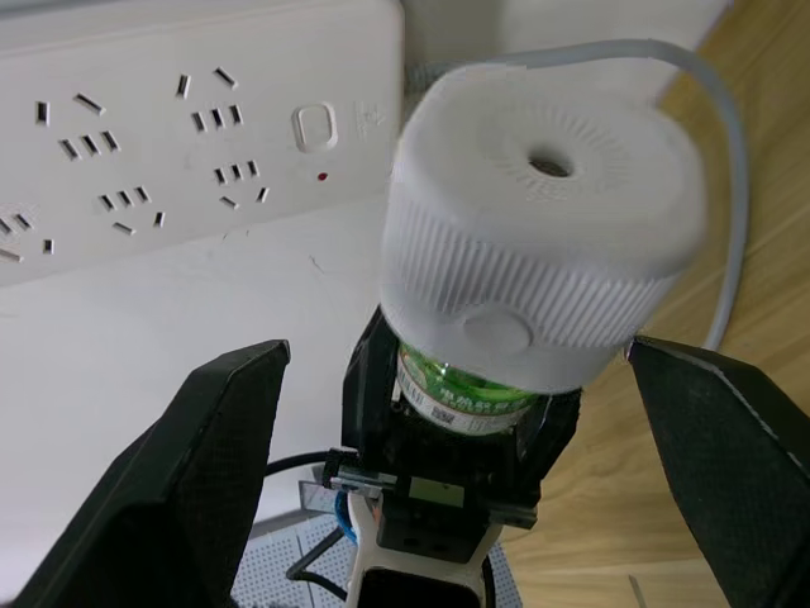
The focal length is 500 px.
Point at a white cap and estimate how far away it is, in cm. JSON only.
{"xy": [547, 212], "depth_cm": 7.3}
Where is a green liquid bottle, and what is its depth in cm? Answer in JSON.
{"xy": [457, 399], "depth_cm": 12.4}
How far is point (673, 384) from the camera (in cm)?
8.1
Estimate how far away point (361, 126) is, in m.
0.192
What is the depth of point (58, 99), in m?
0.147
